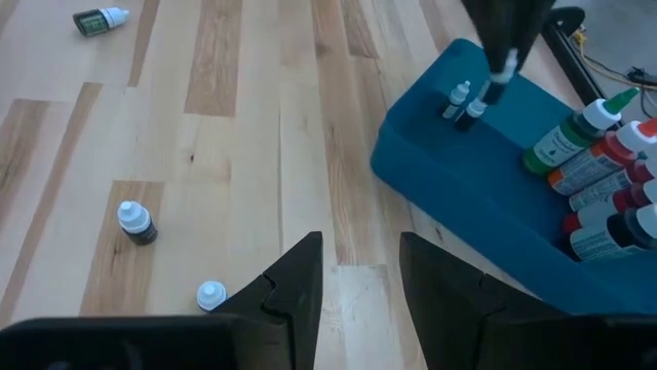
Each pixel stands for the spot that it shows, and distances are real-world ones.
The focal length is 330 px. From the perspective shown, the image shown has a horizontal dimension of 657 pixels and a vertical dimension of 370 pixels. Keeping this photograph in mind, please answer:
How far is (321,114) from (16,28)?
29.7cm

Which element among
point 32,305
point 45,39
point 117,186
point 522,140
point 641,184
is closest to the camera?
point 32,305

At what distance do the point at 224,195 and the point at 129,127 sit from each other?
105 millimetres

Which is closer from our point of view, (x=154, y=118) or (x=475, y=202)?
(x=475, y=202)

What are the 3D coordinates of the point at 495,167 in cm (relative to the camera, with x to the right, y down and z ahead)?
(18.6, -2.3, 37.3)

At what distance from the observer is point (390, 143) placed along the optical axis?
0.28m

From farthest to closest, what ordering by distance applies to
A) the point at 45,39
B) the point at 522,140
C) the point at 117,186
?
the point at 522,140 → the point at 45,39 → the point at 117,186

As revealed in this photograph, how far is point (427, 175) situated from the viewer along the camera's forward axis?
27.9 cm

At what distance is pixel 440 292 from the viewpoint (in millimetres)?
75

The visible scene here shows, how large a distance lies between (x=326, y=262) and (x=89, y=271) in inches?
6.65

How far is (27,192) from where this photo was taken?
0.24 metres

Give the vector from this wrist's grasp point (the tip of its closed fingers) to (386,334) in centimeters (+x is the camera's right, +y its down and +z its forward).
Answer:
(3.3, 9.4, 14.6)

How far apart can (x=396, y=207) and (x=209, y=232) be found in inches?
6.58

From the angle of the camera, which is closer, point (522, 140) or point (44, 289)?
point (44, 289)

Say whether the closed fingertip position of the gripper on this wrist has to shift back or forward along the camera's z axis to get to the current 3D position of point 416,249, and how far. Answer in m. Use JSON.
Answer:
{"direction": "back", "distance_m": 0.018}

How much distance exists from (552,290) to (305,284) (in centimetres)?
29.4

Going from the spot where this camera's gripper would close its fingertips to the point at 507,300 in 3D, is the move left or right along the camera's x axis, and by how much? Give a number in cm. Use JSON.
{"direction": "right", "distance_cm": 2.3}

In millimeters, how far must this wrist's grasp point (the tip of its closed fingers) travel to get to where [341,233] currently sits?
181

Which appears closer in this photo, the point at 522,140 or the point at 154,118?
the point at 154,118

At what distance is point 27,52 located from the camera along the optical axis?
301 millimetres

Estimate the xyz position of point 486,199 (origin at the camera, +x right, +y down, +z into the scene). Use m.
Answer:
(0.121, 0.010, 0.257)

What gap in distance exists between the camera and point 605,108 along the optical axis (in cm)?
30.6

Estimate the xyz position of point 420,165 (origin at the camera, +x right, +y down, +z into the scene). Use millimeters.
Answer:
(76, -18, 278)

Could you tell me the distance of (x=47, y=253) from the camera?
22.7cm

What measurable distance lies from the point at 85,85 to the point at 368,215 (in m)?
0.28

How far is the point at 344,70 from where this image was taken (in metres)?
0.39

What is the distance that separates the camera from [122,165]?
10.66 inches
